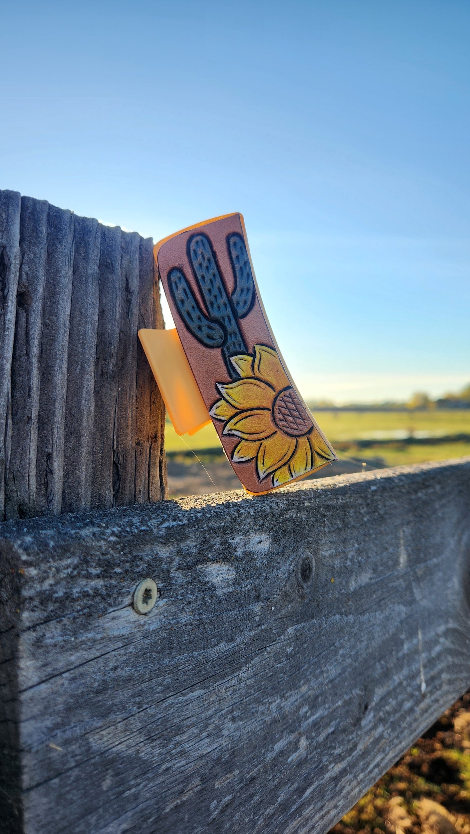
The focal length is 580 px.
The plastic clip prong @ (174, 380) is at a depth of 21 cm.
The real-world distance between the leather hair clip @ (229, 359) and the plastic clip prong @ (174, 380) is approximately 2 cm.
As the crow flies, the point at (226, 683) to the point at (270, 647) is 2 cm.
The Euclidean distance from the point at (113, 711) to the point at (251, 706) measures 5 cm.
